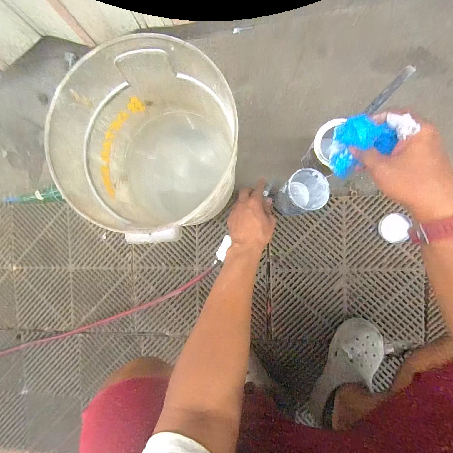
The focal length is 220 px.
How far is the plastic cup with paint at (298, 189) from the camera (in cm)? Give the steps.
Edges: (276, 193), (330, 193)
True span ≈ 11.1 cm
Span in the image = 330 − 276 = 54 px
Distance from the camera = focal length × true span ÷ span in the image = 220 × 11.1 ÷ 54 = 45.2 cm
